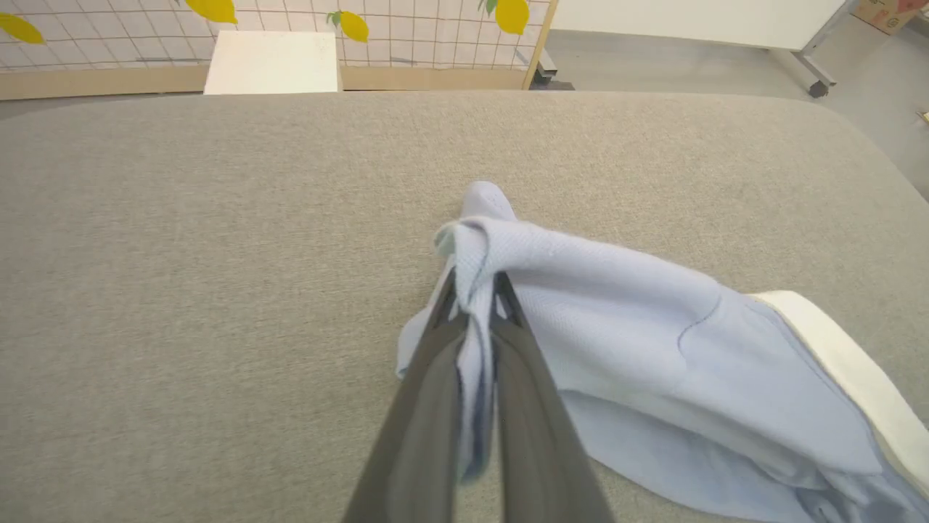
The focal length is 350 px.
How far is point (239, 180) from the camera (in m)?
0.254
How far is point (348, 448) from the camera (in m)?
0.183
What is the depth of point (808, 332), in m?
0.187
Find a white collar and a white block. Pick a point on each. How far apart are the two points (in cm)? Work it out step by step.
White collar: pixel (849, 370), depth ≈ 18.2 cm
White block: pixel (273, 61), depth ≈ 65.4 cm
Offset across the image ≈ 70.6 cm
Depth offset = 65.4 - 18.2 = 47.2 cm
Total distance = √(offset across the image² + depth offset²) = √(70.6² + 47.2²) = 84.9 cm
